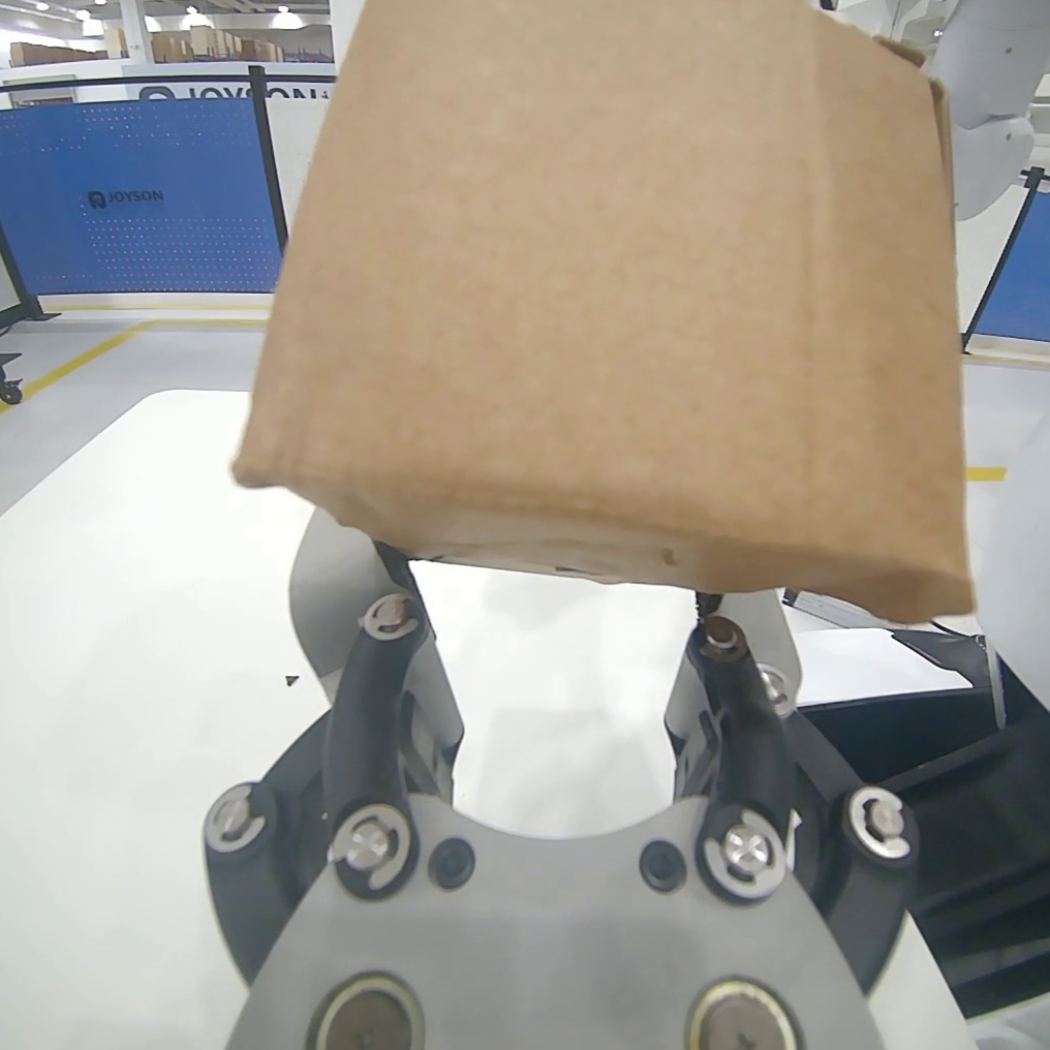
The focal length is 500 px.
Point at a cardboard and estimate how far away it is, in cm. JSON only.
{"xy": [616, 297], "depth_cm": 5.6}
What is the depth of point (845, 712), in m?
0.609
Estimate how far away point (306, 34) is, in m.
3.613
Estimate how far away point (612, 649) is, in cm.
34.4
